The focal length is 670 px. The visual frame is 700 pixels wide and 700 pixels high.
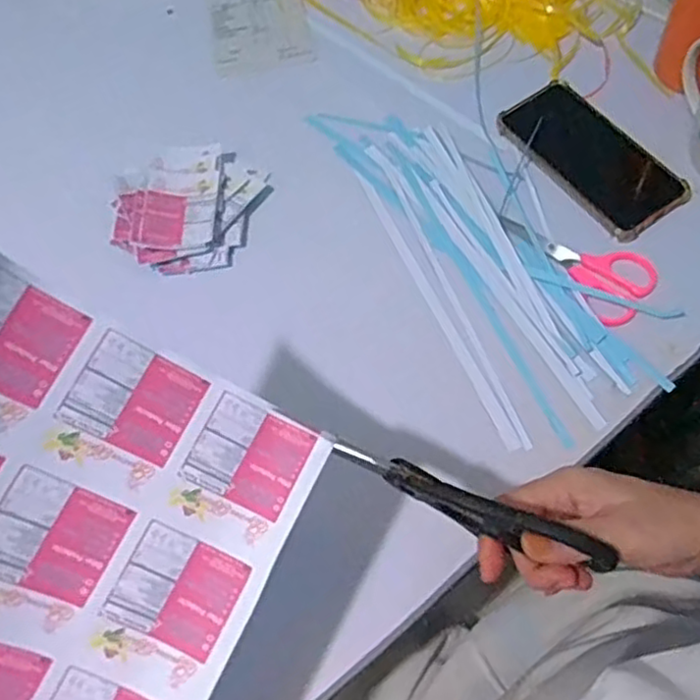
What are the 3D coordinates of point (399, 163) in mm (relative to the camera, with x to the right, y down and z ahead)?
(46, -167, 593)

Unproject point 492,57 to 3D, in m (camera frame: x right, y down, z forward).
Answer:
(0.141, -0.286, 0.641)

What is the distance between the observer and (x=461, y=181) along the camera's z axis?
574 millimetres

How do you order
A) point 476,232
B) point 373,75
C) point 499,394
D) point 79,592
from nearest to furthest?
point 79,592, point 499,394, point 476,232, point 373,75

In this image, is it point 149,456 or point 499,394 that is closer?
point 149,456

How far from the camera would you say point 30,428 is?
324 millimetres

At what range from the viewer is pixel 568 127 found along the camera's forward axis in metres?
0.567

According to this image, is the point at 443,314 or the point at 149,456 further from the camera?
the point at 443,314

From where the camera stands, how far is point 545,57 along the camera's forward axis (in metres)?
0.632

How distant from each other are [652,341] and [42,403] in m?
0.409

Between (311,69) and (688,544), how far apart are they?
1.806 feet

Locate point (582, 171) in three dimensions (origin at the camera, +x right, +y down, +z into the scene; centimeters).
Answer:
(20.2, -15.5, 56.1)

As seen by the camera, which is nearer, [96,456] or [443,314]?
[96,456]

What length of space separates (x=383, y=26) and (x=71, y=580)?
0.578m

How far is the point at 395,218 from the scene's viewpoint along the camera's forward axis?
1.869ft

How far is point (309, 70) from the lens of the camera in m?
0.671

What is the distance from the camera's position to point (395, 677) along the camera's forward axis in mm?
567

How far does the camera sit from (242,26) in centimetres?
70.9

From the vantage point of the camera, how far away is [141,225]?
0.563m

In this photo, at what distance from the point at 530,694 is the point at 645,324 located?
0.921 feet

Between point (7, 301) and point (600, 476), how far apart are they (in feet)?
1.036

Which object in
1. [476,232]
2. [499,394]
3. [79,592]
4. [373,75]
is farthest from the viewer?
[373,75]

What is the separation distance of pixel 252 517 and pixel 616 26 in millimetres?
573
